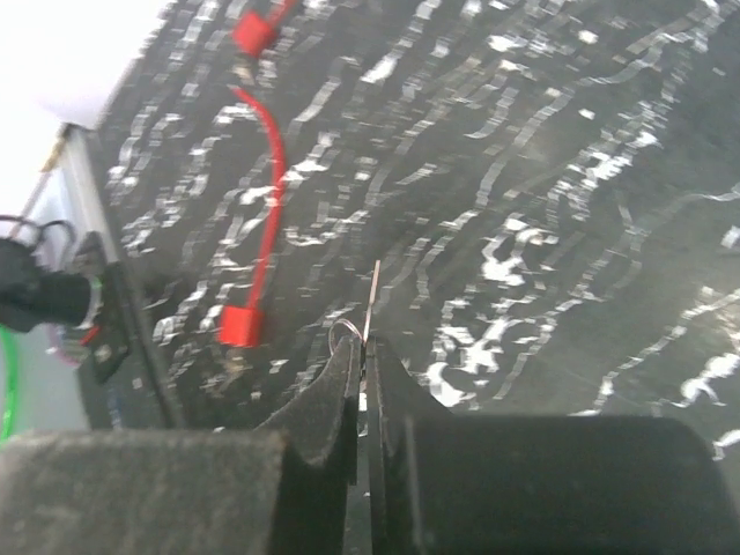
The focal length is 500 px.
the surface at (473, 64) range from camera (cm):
34.0
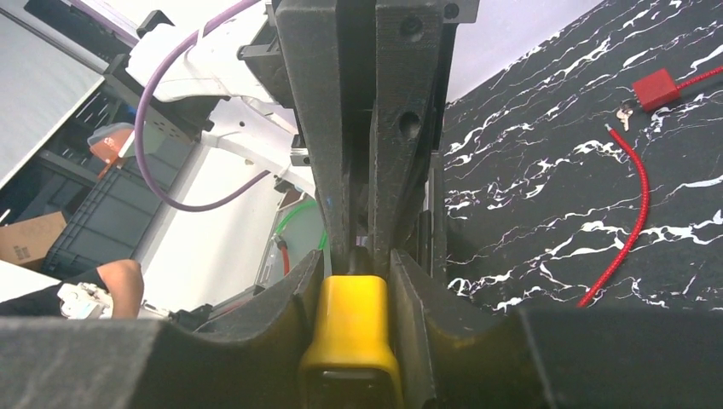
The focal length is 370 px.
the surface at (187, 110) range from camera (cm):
42.4
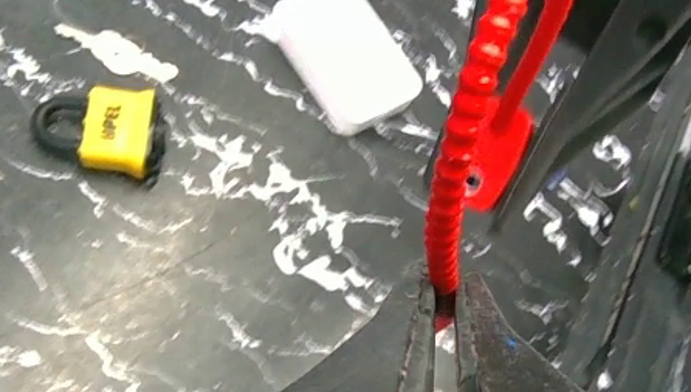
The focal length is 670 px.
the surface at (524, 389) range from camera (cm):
7.7
